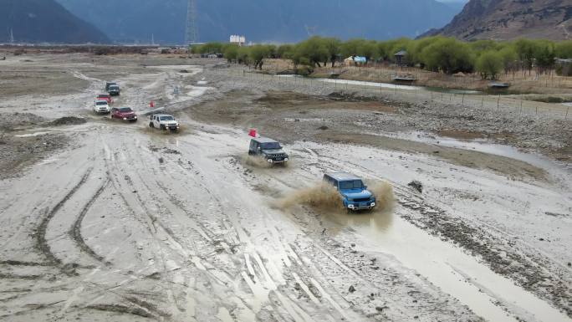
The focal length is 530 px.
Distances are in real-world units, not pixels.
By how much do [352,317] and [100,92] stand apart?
2829 inches

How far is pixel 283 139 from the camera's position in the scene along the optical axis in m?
43.0

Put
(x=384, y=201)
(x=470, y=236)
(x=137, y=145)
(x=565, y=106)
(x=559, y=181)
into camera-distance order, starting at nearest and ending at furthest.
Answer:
(x=470, y=236) → (x=384, y=201) → (x=559, y=181) → (x=137, y=145) → (x=565, y=106)

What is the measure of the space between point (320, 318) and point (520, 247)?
9724 mm

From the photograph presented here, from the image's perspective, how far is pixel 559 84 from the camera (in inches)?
3073

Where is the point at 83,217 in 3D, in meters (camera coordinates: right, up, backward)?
(-8.70, -2.44, -22.70)

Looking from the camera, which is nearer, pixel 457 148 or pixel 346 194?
pixel 346 194

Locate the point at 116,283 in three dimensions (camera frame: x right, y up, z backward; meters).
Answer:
(-5.25, -3.78, -16.41)

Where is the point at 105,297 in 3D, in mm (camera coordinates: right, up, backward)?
(-5251, -3972, -15422)

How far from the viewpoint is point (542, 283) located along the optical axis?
1705 centimetres

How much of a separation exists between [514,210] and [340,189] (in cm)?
828

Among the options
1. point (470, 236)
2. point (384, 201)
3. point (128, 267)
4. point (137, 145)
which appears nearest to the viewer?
point (128, 267)

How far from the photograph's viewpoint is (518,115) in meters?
50.3

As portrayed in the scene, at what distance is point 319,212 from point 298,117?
3203 centimetres

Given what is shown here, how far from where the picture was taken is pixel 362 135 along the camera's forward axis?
45.0 m

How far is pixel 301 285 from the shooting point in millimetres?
16547

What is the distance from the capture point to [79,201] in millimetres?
25125

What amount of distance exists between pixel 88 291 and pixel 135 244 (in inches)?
160

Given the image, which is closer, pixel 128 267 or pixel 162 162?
pixel 128 267

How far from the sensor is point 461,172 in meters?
32.4

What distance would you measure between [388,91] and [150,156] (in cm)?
4935

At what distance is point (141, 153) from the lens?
36.0 meters

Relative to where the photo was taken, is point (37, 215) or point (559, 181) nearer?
point (37, 215)
